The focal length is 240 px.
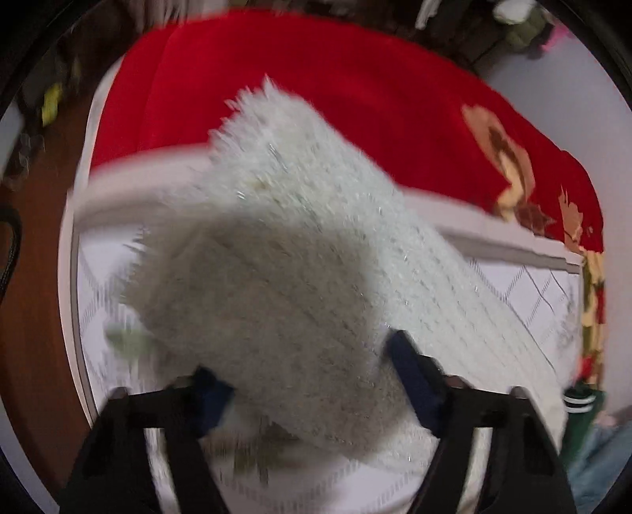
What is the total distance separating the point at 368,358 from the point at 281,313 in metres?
0.050

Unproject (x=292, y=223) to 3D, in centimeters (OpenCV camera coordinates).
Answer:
(-1.3, -2.2, 11.6)

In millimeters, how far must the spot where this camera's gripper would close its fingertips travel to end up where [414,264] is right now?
71

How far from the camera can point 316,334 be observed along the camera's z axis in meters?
0.112

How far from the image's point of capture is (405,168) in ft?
0.526

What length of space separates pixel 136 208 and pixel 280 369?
0.128 meters

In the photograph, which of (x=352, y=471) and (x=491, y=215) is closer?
(x=352, y=471)

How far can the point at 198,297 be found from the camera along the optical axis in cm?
10.2

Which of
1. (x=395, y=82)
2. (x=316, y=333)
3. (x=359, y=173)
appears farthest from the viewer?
(x=395, y=82)

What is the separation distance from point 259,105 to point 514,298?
302 mm

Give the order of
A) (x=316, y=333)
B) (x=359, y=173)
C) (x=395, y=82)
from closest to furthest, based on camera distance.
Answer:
1. (x=316, y=333)
2. (x=359, y=173)
3. (x=395, y=82)

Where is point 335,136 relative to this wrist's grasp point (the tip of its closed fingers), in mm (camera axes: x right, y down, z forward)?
(12, -122, 12)

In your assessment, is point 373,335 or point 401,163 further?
point 401,163

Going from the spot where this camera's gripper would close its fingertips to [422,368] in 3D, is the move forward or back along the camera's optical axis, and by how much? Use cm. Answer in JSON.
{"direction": "back", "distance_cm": 4.5}

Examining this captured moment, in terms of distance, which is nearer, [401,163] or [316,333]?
[316,333]

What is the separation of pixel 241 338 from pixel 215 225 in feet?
0.176

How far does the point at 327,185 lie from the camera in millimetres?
129

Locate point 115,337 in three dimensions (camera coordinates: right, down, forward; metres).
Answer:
(-0.123, 0.042, 0.104)

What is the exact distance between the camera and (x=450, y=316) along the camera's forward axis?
0.150m

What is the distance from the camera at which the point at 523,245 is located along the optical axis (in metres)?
0.218

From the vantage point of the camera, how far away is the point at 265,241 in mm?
111

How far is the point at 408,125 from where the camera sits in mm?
168

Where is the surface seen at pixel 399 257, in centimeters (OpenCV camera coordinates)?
(4.7, -0.6, 13.6)

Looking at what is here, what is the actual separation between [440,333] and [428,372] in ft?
0.244

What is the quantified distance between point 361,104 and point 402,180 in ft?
0.227

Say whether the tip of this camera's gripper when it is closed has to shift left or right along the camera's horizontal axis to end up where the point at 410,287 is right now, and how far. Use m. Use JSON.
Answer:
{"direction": "right", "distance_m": 0.055}

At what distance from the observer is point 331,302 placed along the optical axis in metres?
0.115
